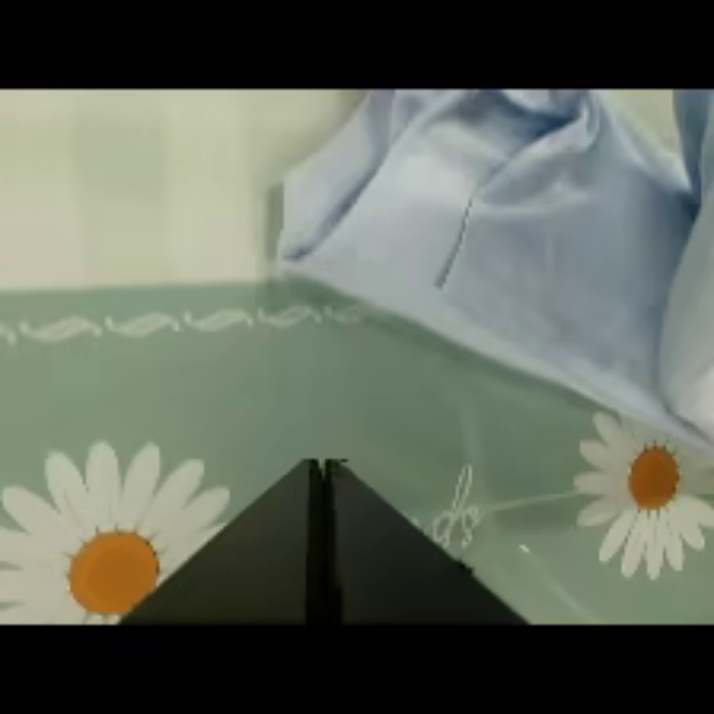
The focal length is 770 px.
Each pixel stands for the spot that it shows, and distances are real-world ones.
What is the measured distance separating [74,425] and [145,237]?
3.47 inches

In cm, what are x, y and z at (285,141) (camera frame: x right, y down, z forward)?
(-2.3, -11.0, 36.9)

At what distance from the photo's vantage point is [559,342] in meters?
0.43

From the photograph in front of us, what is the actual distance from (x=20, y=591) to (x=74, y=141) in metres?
0.19

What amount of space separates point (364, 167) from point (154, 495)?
0.19m

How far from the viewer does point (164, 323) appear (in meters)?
0.34

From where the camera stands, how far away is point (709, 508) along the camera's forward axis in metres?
0.47

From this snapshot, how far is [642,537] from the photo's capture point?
0.45m

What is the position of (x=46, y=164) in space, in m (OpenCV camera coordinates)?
(-0.122, -0.088, 0.326)

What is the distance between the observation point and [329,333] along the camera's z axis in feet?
1.23

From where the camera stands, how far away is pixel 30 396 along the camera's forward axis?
1.049 ft

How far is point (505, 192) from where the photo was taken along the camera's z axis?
1.367 feet

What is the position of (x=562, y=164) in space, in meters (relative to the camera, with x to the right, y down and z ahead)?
(0.130, -0.116, 0.432)

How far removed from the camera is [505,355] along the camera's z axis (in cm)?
41.5

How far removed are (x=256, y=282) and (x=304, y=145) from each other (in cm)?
7.3

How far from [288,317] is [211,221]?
5.7 centimetres

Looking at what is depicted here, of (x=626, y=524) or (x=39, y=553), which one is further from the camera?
(x=626, y=524)

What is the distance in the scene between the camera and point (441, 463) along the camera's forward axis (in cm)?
39.8

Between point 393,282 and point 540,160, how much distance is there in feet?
0.38
